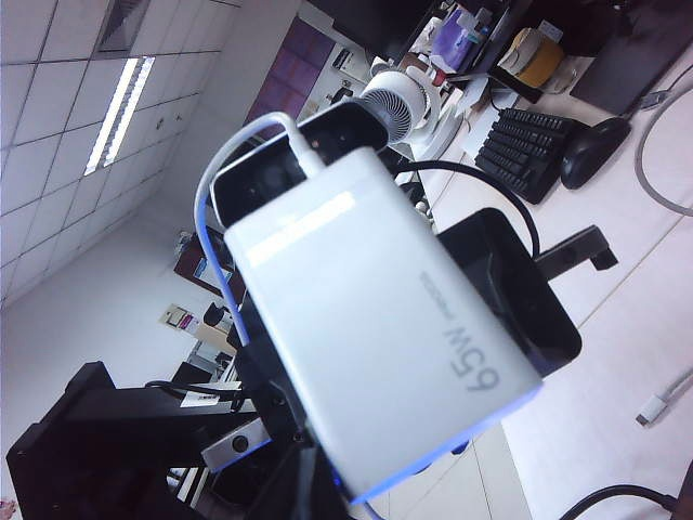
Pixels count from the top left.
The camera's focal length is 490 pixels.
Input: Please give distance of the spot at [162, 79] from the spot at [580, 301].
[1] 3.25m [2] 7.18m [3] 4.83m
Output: [3] 4.83m
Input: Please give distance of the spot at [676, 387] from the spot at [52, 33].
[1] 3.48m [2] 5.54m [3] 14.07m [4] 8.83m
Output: [1] 3.48m
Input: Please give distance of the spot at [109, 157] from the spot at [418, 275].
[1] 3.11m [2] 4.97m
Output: [2] 4.97m
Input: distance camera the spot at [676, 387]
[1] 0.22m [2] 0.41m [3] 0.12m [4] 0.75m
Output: [2] 0.41m
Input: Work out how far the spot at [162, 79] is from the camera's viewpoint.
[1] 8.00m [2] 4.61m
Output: [2] 4.61m
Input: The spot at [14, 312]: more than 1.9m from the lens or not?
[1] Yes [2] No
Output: [1] Yes
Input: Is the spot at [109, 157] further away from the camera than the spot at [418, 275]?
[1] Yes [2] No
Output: [1] Yes
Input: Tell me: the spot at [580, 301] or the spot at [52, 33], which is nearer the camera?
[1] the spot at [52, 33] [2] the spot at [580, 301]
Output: [2] the spot at [580, 301]
